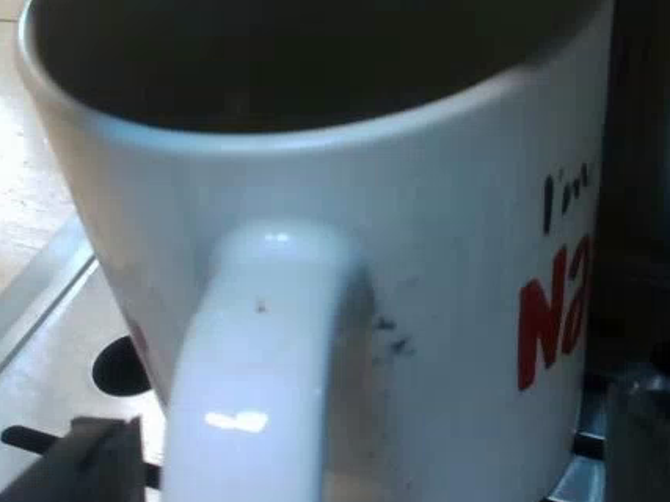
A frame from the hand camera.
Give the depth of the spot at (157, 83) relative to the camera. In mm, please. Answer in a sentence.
The distance from the camera to the spot at (157, 83) is 161 millimetres.
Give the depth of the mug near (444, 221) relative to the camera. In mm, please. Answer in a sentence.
The distance from the camera to the mug near (444, 221) is 116 millimetres.
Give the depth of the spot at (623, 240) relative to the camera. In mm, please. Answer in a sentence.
The distance from the camera to the spot at (623, 240) is 210 millimetres.
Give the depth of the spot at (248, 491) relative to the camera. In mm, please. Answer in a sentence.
The distance from the camera to the spot at (248, 491) is 93 millimetres.
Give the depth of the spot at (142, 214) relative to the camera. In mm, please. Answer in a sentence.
The distance from the camera to the spot at (142, 214) is 119 millimetres.
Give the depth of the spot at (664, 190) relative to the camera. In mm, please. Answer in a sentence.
The distance from the camera to the spot at (664, 190) is 197 millimetres.
